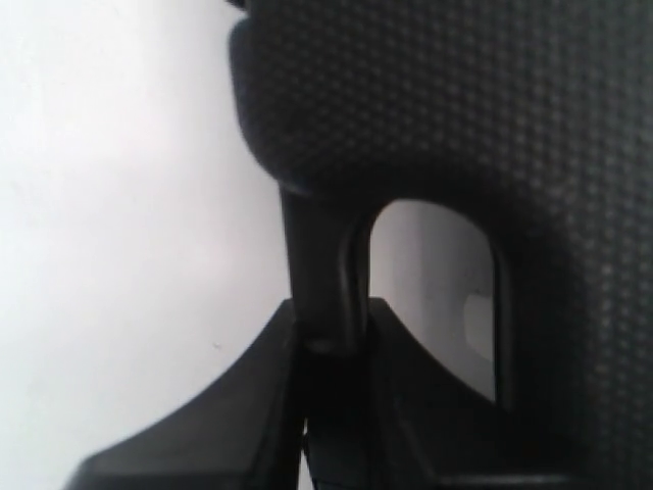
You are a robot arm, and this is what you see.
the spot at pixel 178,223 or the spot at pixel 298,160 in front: The spot at pixel 298,160
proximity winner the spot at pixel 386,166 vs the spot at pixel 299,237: The spot at pixel 386,166
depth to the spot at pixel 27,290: 19.0 cm
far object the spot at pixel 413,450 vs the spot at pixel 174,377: The spot at pixel 174,377
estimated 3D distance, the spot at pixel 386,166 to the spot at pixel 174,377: 14.0 cm
